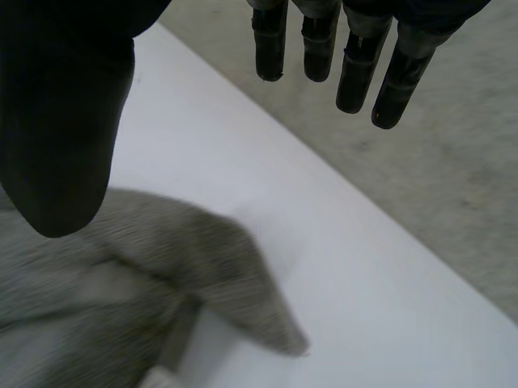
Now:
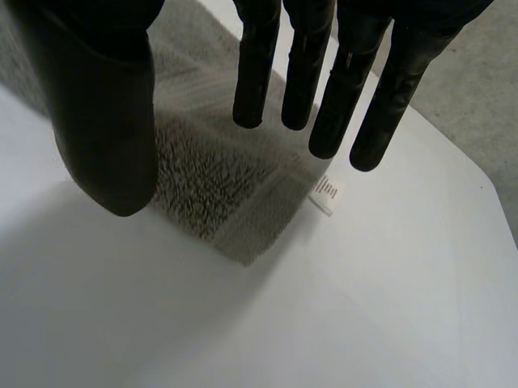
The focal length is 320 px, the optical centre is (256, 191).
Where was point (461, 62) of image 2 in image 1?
[484, 221]
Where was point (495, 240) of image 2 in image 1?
out of view
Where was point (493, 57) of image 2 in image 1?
[517, 220]
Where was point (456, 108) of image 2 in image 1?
[483, 262]
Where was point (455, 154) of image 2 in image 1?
[486, 317]
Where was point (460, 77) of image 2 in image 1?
[485, 234]
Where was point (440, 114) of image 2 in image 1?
[466, 265]
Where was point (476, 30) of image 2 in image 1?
[496, 194]
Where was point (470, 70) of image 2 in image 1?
[494, 229]
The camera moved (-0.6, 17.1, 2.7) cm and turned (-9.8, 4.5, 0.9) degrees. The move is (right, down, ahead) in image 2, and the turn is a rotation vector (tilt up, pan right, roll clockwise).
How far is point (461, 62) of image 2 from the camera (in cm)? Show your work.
In image 1: (484, 221)
Lens distortion: small
Without the rotation = (484, 221) rotated by (9.8, -4.5, -0.9) degrees = (448, 163)
Shift in y = 163 - 62 = 101 px
Pixels from centre = 163 - 191 = -28 px
Depth = (focal length * move down - pixels from centre * move ahead) / shift = (320 * 17.1 - (-28) * 2.7) / 101 = (5472 - (-75.6)) / 101 = 5547.6 / 101 = 54.9 cm
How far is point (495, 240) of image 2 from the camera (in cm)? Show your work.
In image 1: out of view, so can't triangulate
Depth ~ 38.5 cm
